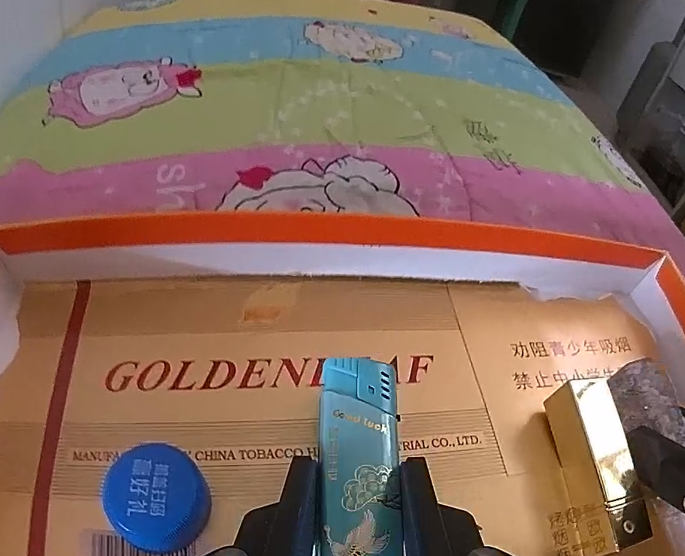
(1) How far does the camera sit from the point at (594, 32)? Answer in a sentence.
Solution: The camera is 1781 mm from the point at (594, 32).
(2) For this image, determine the depth of the point at (383, 315). Tell me briefly.
Solution: Roughly 173 mm.
(3) Okay, the point at (367, 260) versus the point at (488, 437): which one's closer to the camera? Answer in a sentence.
Solution: The nearer one is the point at (488, 437).
(4) How far into the scene is the point at (200, 4), counting from the camera? Answer in a sentence.
Solution: It's roughly 436 mm from the lens.
(5) In this picture, how far from the camera is the point at (419, 19)? Tell me briefly.
Solution: Around 476 mm.
(6) Let me know the depth of the point at (506, 7). Tell me briefly.
Solution: 929 mm, roughly.
